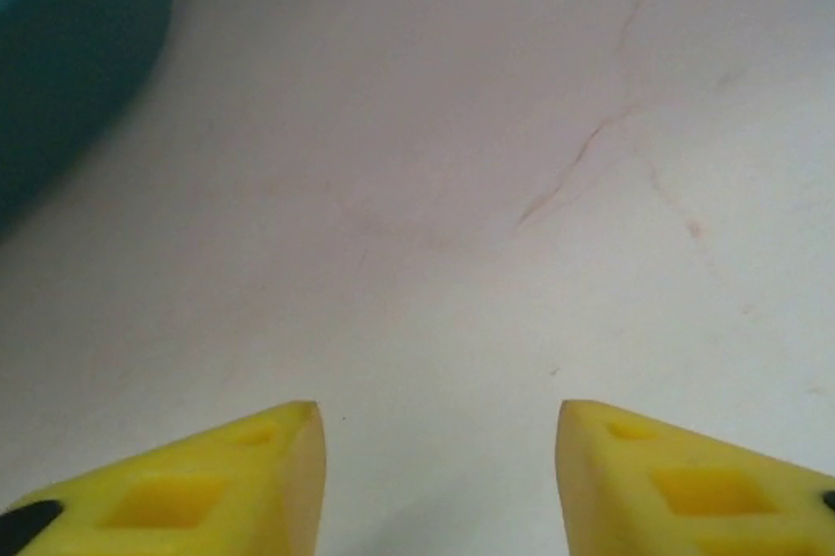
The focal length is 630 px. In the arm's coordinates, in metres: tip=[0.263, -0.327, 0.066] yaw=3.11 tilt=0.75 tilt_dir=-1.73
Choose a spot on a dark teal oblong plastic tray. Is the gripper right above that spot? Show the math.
Dark teal oblong plastic tray: at (34, 61)
Going straight down, the gripper lands at: (414, 418)
Gap right in the image ≈ -0.066 m
Gap up in the image ≈ 0.057 m
Image right, in the arm's axes = (cos(yaw), sin(yaw)) = (cos(3.11), sin(3.11)) = (-1.000, 0.032)
Image up, in the arm's axes = (-sin(yaw), cos(yaw)) = (-0.032, -1.000)
Move = gap right × image right + gap up × image up = -0.066 × (-1.000, 0.032) + 0.057 × (-0.032, -1.000) = (0.064, -0.059) m
Goal = tip + move = (0.263, -0.327) + (0.064, -0.059) = (0.327, -0.386) m
Distance to move = √(0.064² + (-0.059)²) = 0.087 m
Lined up (within 0.02 m)? 0.087 ≥ 0.02, so no
